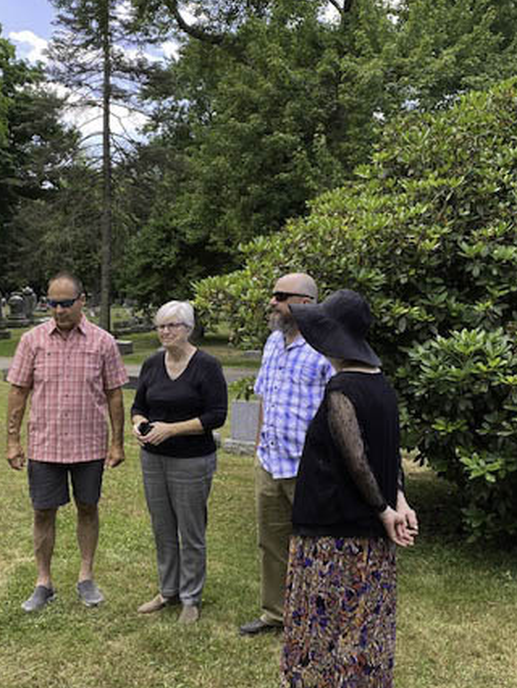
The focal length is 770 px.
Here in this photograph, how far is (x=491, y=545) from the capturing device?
244 inches

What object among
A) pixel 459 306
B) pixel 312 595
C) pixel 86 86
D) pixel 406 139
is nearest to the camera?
pixel 312 595

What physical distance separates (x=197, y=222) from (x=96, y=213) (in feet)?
17.3

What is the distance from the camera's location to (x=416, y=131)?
710 cm

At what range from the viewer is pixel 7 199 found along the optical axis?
41.9 metres

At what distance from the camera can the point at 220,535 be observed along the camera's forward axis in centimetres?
655

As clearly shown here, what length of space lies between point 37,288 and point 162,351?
55.4m

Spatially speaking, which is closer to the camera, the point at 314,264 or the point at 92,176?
the point at 314,264

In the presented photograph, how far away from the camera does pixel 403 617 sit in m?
4.81

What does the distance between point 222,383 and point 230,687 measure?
5.56 ft

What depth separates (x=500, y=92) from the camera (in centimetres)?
716

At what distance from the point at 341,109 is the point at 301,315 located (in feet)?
53.2

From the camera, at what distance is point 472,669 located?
13.5ft

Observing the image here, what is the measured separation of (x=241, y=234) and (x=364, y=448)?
16.7 m

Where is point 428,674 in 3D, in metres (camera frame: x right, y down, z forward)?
(0.91, 1.77, 4.06)

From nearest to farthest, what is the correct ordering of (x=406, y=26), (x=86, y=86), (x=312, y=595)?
(x=312, y=595)
(x=406, y=26)
(x=86, y=86)

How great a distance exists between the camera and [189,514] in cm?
458

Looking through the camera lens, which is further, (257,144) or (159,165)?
(159,165)

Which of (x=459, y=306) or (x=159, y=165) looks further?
(x=159, y=165)

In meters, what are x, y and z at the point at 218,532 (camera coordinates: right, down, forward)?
(-0.35, 1.65, 6.64)

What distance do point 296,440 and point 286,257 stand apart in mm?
2602

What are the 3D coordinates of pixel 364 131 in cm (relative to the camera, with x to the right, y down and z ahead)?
(220, -443, 1657)

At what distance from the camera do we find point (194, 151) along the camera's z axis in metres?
22.9
